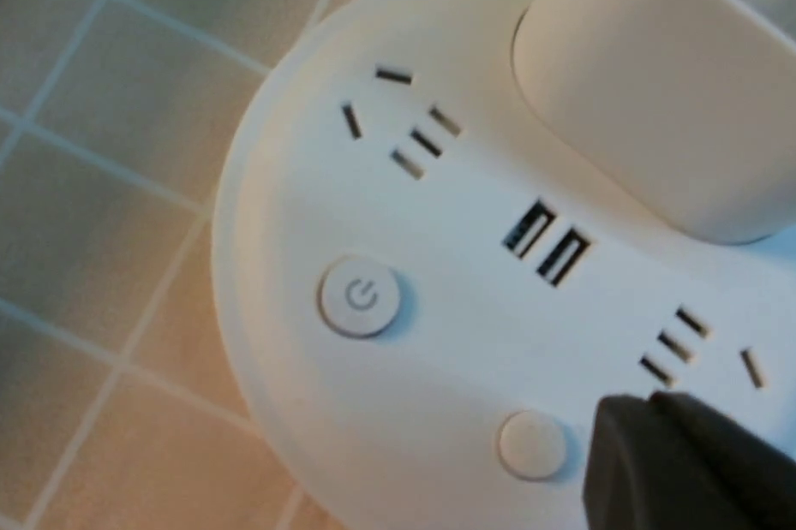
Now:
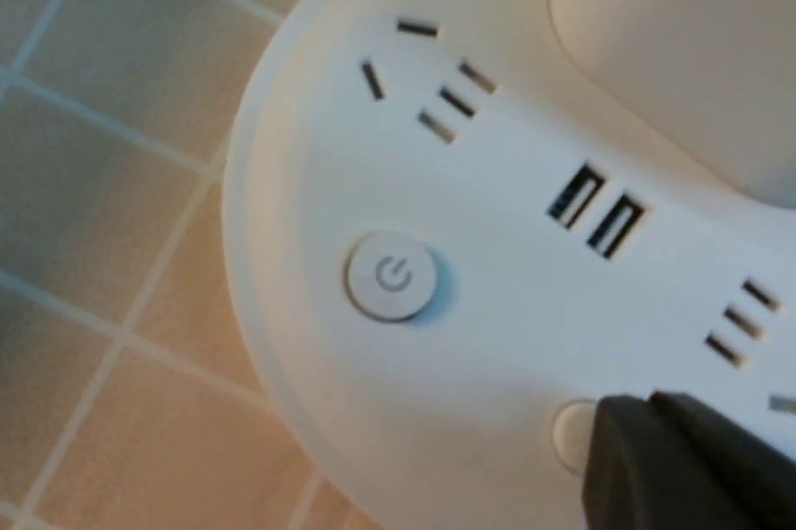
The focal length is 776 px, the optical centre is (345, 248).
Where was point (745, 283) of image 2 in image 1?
[678, 311]
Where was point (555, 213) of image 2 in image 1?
[510, 244]
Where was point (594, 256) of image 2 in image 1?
[542, 283]
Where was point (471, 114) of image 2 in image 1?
[438, 153]
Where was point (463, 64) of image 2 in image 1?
[433, 109]
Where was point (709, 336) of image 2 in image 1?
[643, 358]
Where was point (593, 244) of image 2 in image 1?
[542, 272]
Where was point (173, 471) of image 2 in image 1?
[166, 488]
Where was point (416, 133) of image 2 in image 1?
[389, 169]
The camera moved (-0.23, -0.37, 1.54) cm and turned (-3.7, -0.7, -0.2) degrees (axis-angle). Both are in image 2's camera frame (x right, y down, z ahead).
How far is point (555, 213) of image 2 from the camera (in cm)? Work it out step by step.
Same point in image 1: (510, 244)
Lens distortion: small
Without the rotation = (510, 244) rotated by (3.7, 0.7, 0.2) degrees = (520, 194)
Parallax in x = 520 − 555 = -35 px
Pixels from centre = 520 − 345 = 175 px
Depth = (focal length × move right − pixels from centre × move ahead) / parallax = (776 × (-0.23) − 175 × 1.54) / (-35) = (-178.48 − 269.5) / (-35) = -447.98 / (-35) = 12.8 cm
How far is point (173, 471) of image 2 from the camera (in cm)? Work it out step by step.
Same point in image 1: (166, 488)
Lens distortion: small
Without the rotation = (166, 488) rotated by (3.7, 0.7, 0.2) degrees = (178, 433)
Parallax in y = 433 − 471 = -38 px
Pixels from centre = 433 − 248 = 185 px
Depth = (focal length × move down − pixels from centre × move ahead) / parallax = (776 × (-0.37) − 185 × 1.54) / (-38) = (-287.12 − 284.9) / (-38) = -572.02 / (-38) = 15.1 cm
